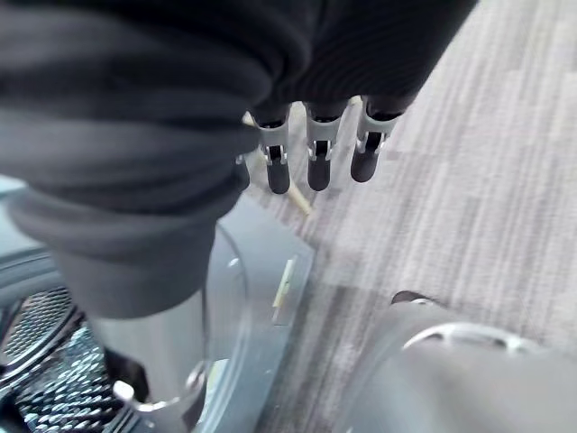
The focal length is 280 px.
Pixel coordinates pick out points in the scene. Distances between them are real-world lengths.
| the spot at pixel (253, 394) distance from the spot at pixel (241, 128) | 558 mm. |
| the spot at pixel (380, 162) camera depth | 660 mm. |
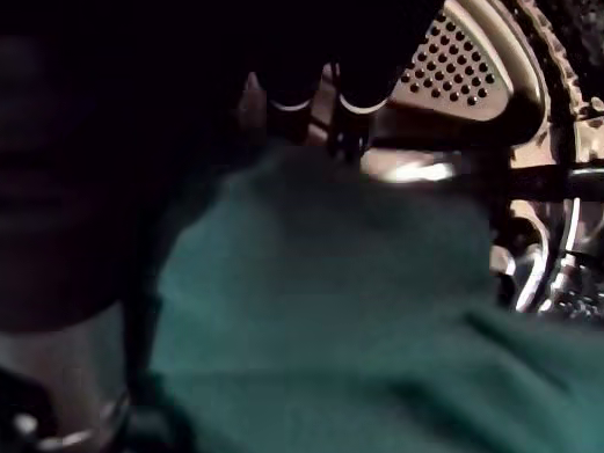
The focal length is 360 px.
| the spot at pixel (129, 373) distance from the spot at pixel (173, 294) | 24 mm. |
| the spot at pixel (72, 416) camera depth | 76 mm. |
